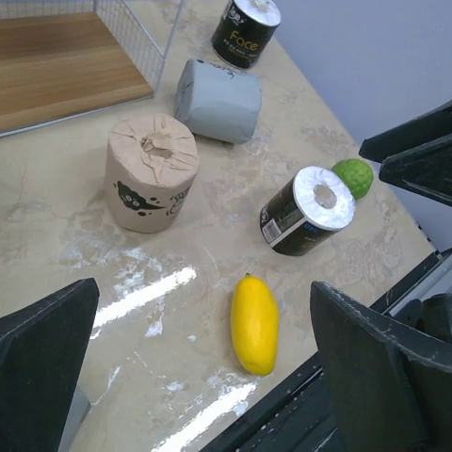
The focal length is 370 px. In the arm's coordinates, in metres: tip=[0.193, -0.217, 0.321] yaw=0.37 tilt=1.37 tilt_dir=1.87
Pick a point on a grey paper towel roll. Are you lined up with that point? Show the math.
Grey paper towel roll: pixel (219, 99)
Spot straight below the gripper: (110, 382)
Offset right in the picture ≈ 0.089 m
Offset up in the picture ≈ 0.375 m
Picture right, in the arm's axes = (cos(yaw), sin(yaw)) = (cos(0.37), sin(0.37)) = (0.932, 0.362)
Picture up, in the arm's axes = (-sin(yaw), cos(yaw)) = (-0.362, 0.932)
Move = offset right * picture right + offset up * picture up = 0.089 * (0.932, 0.362) + 0.375 * (-0.362, 0.932) = (-0.053, 0.382) m
Target = tip + move = (0.193, -0.217) + (-0.053, 0.382) = (0.140, 0.165) m
Distance to move = sqrt((-0.053)^2 + 0.382^2) = 0.386 m
Lined up (within 0.02 m)? 0.386 >= 0.02, so no
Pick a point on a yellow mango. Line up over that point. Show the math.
Yellow mango: pixel (255, 313)
Spot straight below the gripper: (110, 382)
Offset right in the picture ≈ 0.153 m
Offset up in the picture ≈ 0.080 m
Picture right, in the arm's axes = (cos(yaw), sin(yaw)) = (cos(0.37), sin(0.37)) = (0.932, 0.362)
Picture up, in the arm's axes = (-sin(yaw), cos(yaw)) = (-0.362, 0.932)
Move = offset right * picture right + offset up * picture up = 0.153 * (0.932, 0.362) + 0.080 * (-0.362, 0.932) = (0.114, 0.130) m
Target = tip + move = (0.193, -0.217) + (0.114, 0.130) = (0.307, -0.087) m
Distance to move = sqrt(0.114^2 + 0.130^2) = 0.173 m
Lined up to begin with (within 0.02 m)? 0.173 >= 0.02, so no
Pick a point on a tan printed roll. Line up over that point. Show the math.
Tan printed roll: pixel (153, 160)
Spot straight below the gripper: (110, 382)
Offset right in the picture ≈ 0.001 m
Offset up in the picture ≈ 0.216 m
Picture right, in the arm's axes = (cos(yaw), sin(yaw)) = (cos(0.37), sin(0.37)) = (0.932, 0.362)
Picture up, in the arm's axes = (-sin(yaw), cos(yaw)) = (-0.362, 0.932)
Move = offset right * picture right + offset up * picture up = 0.001 * (0.932, 0.362) + 0.216 * (-0.362, 0.932) = (-0.077, 0.202) m
Target = tip + move = (0.193, -0.217) + (-0.077, 0.202) = (0.116, -0.015) m
Distance to move = sqrt((-0.077)^2 + 0.202^2) = 0.216 m
Lined up to begin with (within 0.02 m)? 0.216 >= 0.02, so no
